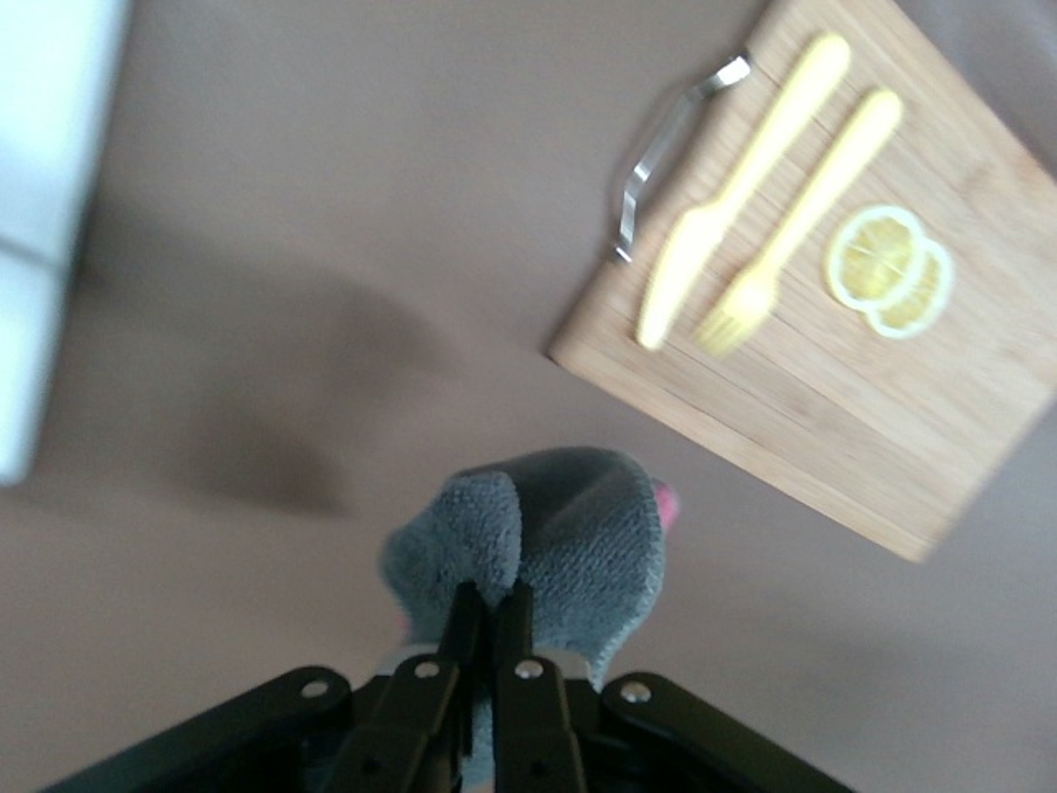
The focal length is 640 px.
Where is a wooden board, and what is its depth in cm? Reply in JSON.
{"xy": [879, 430], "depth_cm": 41.0}
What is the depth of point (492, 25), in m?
0.28
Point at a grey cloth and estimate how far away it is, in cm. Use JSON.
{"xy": [564, 519], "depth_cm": 16.8}
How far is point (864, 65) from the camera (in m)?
0.32
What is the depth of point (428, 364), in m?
0.33
